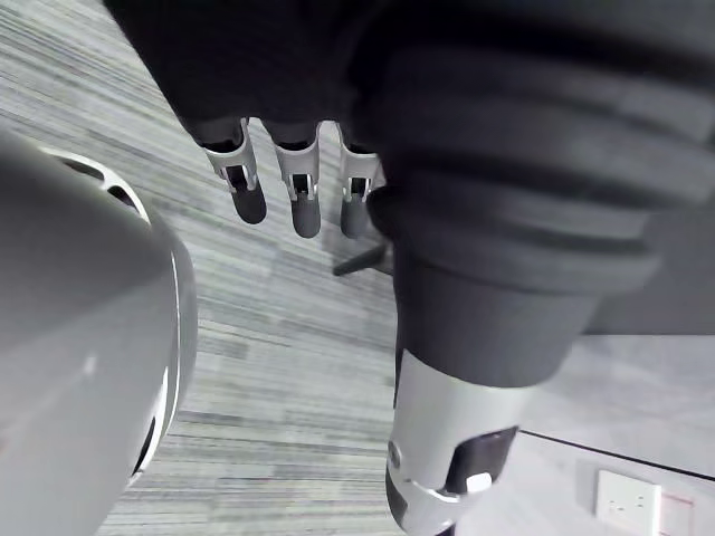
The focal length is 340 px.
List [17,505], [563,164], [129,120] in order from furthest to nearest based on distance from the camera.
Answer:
1. [129,120]
2. [17,505]
3. [563,164]

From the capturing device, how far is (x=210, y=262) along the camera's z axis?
600mm

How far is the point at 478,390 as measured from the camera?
2.54 inches

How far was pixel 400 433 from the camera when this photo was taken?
79 millimetres

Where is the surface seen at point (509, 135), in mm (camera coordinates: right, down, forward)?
(19, -18, 44)

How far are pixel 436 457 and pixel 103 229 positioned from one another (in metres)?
0.107

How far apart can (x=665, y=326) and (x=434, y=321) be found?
28.87 inches

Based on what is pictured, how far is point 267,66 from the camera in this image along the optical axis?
0.196 ft

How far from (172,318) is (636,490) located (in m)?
0.765

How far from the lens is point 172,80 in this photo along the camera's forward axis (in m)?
0.072

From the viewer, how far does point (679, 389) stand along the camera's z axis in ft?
1.790

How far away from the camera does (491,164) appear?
0.046 metres

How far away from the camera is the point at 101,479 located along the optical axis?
3.86 inches

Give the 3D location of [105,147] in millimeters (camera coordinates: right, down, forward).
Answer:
(-419, -209, 540)

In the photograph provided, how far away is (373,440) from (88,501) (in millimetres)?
718

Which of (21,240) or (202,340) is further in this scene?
(202,340)

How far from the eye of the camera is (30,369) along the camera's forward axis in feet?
0.246

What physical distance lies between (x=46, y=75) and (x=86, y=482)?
69.2cm

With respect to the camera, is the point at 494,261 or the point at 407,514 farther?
the point at 407,514

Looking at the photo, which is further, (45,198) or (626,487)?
(626,487)

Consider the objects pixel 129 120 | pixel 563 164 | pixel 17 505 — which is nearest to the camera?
pixel 563 164

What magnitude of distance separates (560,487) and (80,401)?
821mm

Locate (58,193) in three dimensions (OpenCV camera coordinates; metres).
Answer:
(-0.081, -0.022, 0.088)
